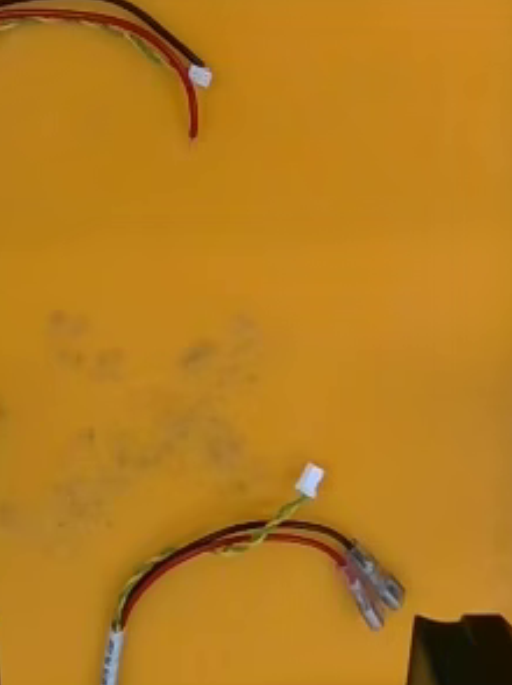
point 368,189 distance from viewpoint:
24 centimetres
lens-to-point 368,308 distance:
25 centimetres
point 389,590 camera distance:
28 centimetres
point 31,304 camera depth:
24 centimetres
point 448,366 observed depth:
26 centimetres
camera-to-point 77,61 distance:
22 centimetres
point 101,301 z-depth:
24 centimetres
